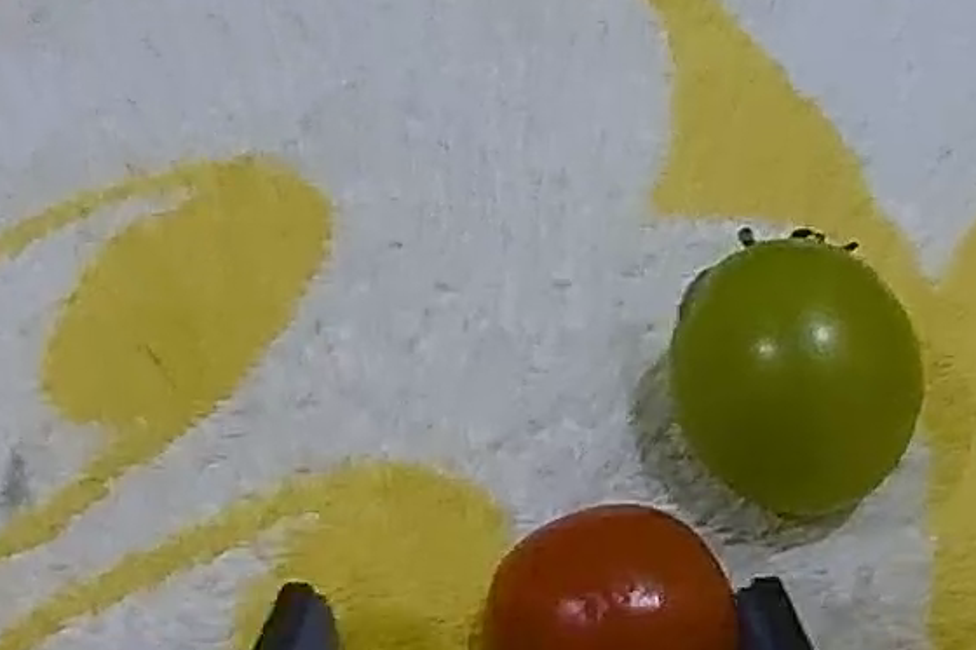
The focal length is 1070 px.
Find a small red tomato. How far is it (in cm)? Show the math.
Position in the image: (614, 612)
Opposite edges: (485, 629), (736, 629)
Apparent size = 736 − 485 = 251 px
True size ≈ 2.7 cm
Depth = focal length × true size / apparent size = 1070 × 2.7 / 251 = 11.5 cm
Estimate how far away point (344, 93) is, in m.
0.187
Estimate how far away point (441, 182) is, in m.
0.176
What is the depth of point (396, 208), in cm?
17.2
